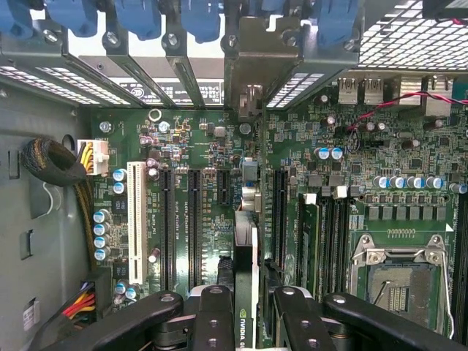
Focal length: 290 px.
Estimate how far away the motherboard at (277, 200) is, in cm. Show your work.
Actual size ~ 27.5 cm
Endpoints: (94, 186), (458, 214)
Apparent size = sqrt((458 - 94)**2 + (214 - 186)**2) = 365 px
Depth = focal length * actual size / apparent size = 290 * 27.5 / 365 = 21.8 cm
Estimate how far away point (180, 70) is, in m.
0.117
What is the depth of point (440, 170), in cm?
21.6
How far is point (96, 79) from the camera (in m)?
0.131
